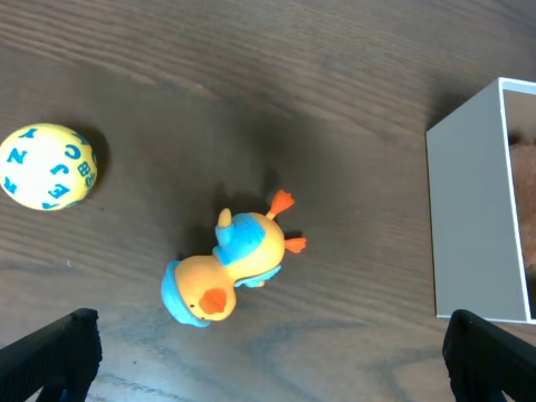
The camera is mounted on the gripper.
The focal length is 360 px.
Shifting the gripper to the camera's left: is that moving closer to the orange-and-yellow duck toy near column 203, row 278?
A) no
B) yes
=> B) yes
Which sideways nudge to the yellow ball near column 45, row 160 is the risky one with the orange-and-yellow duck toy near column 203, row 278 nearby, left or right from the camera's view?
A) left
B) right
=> B) right
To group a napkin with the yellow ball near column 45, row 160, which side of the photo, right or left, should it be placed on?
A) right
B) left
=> B) left
